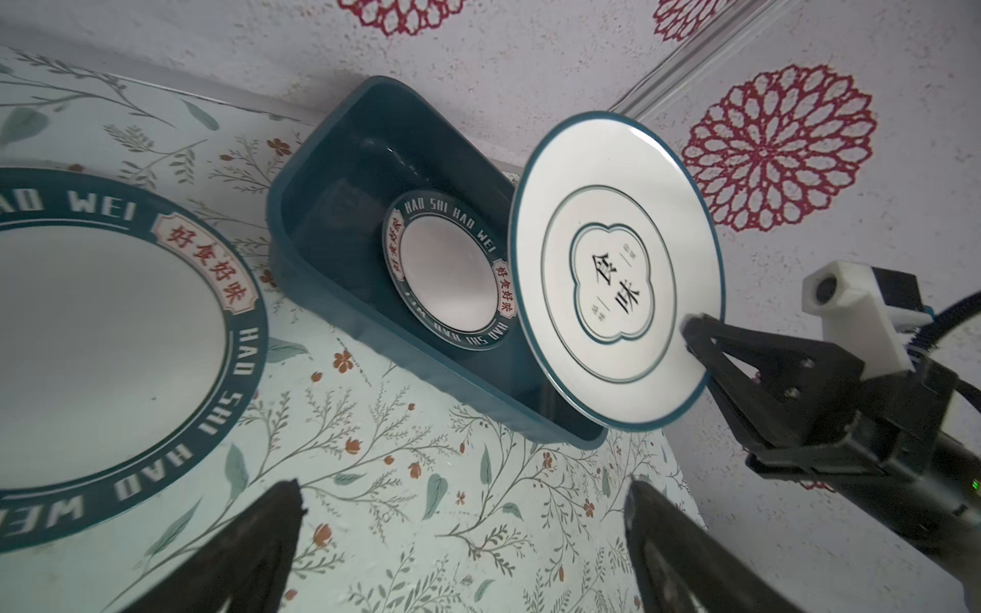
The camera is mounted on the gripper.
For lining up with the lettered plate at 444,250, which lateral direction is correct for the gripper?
left

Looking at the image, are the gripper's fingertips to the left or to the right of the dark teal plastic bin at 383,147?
right

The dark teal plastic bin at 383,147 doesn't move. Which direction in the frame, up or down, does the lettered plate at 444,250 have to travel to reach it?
up

